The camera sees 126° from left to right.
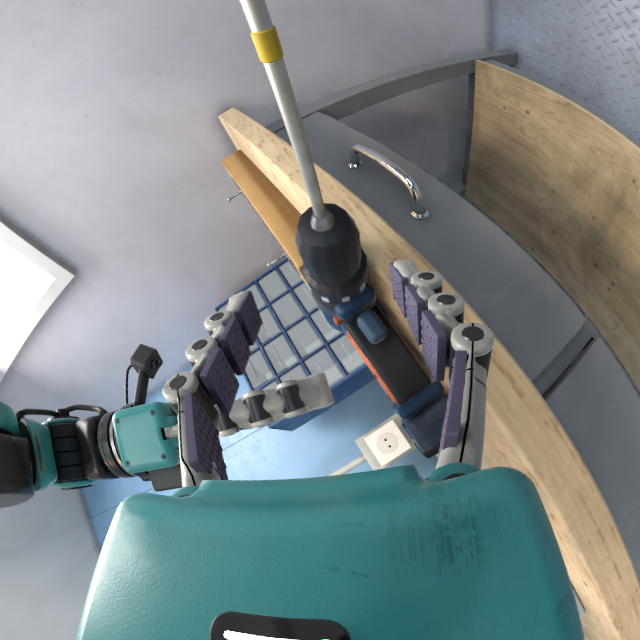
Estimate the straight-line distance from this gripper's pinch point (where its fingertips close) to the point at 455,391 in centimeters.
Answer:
9.1

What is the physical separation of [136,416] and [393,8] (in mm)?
879

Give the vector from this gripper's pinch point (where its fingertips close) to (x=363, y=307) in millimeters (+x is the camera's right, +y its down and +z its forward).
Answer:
(34, -3, 82)

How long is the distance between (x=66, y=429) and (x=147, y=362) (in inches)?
4.33

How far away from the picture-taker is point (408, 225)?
0.953ft

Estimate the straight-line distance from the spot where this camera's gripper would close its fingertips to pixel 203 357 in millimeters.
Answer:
66

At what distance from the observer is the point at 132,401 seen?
1033 mm

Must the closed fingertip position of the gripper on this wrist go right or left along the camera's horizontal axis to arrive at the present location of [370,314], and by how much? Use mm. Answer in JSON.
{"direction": "right", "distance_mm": 38}

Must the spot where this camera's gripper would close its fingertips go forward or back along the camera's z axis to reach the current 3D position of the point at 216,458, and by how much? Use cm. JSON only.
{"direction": "back", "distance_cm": 6.6}

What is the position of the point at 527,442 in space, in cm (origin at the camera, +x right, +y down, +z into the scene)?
(13.0, 7.7, 13.8)

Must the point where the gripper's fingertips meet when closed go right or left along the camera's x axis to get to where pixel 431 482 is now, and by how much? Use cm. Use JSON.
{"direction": "right", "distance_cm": 1.7}

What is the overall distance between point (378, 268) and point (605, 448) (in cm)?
26.7

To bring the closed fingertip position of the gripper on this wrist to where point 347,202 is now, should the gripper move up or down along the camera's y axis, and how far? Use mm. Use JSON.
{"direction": "up", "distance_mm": 100}

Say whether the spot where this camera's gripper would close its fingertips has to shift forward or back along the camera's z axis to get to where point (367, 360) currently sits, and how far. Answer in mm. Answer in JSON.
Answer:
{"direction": "forward", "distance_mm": 93}

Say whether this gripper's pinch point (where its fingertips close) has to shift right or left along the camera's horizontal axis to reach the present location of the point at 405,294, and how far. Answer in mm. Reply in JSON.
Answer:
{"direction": "right", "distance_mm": 37}

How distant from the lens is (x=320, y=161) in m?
0.37

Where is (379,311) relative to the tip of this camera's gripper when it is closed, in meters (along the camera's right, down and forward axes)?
(0.050, 0.000, 0.098)

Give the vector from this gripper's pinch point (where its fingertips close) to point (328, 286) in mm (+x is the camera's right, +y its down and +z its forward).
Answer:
(4, -16, 50)

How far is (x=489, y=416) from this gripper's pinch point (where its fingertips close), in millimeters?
128

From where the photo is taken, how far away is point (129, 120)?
0.37 m
